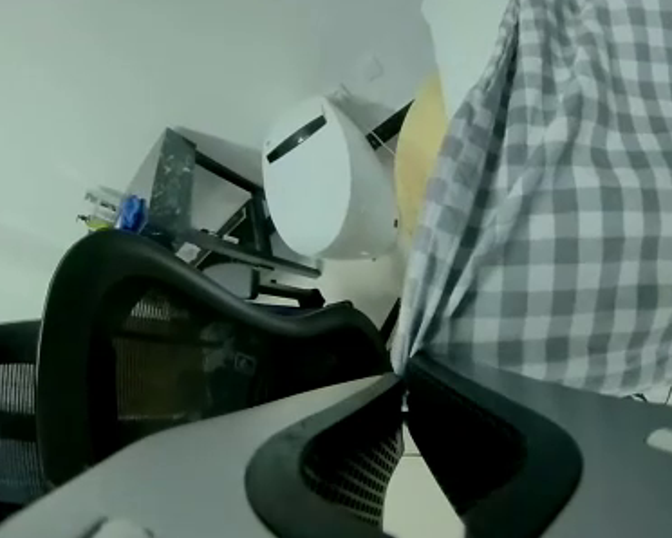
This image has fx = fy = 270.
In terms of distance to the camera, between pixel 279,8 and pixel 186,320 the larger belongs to pixel 279,8.
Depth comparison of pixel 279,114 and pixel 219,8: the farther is pixel 279,114.
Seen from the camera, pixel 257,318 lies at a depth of 0.390 meters.
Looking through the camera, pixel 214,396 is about 0.320 meters away.
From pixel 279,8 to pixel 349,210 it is 0.768 meters.
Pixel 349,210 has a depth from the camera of 0.836 meters.
